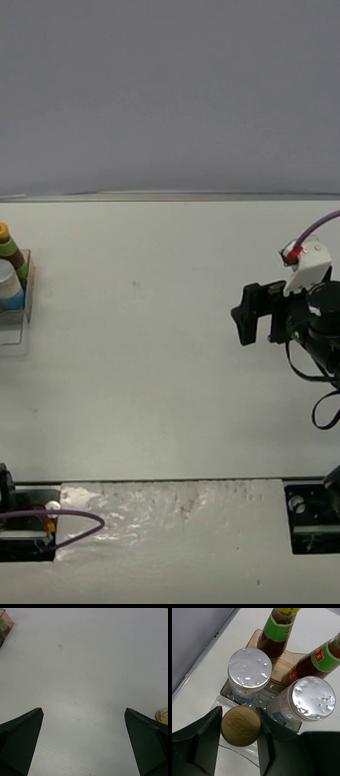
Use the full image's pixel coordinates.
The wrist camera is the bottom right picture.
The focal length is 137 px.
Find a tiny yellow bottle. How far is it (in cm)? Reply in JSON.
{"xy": [240, 727], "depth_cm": 10.5}
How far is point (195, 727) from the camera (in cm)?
8.9
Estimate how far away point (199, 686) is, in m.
0.324
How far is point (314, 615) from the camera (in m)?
0.390
